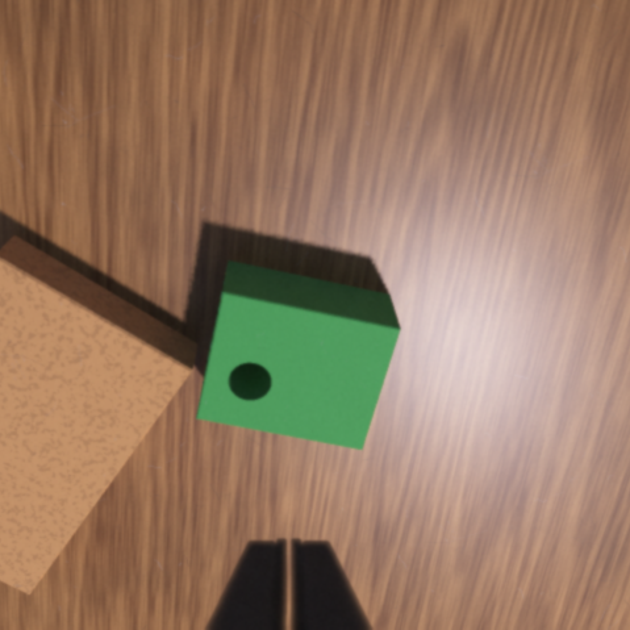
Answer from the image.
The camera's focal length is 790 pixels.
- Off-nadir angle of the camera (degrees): 25°
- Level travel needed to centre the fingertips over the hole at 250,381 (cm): 6 centimeters
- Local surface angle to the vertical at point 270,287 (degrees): 0°
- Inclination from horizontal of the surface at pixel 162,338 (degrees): 90°
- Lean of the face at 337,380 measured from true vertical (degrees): 90°
